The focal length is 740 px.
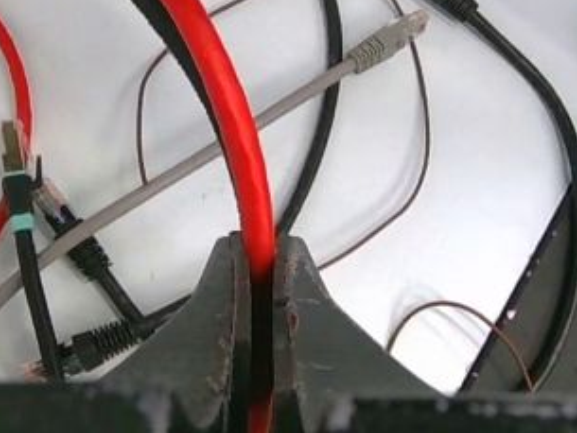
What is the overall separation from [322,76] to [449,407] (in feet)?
0.954

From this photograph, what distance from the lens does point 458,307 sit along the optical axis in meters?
0.325

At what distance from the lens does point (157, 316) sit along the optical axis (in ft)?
0.942

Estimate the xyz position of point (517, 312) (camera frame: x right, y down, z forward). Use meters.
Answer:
(0.101, 0.042, 0.331)

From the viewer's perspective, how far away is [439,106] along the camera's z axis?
34.0 centimetres

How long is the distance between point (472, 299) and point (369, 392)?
26.1 cm

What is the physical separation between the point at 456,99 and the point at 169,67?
13.3 centimetres

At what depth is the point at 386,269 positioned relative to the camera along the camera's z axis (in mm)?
321

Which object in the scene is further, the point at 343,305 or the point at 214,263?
the point at 343,305

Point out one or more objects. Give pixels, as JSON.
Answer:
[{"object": "thick red cable", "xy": [210, 69]}]

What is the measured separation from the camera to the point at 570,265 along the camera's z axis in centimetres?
33.9

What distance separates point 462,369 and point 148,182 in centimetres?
15.4

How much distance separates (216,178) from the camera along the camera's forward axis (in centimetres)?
30.9

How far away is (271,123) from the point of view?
0.319 metres

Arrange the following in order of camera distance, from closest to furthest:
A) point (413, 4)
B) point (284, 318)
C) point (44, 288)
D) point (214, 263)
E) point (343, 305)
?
point (284, 318) → point (214, 263) → point (44, 288) → point (343, 305) → point (413, 4)

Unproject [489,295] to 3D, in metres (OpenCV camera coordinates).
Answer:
(0.088, 0.035, 0.330)

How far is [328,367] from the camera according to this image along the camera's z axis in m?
0.085

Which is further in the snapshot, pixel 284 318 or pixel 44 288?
pixel 44 288
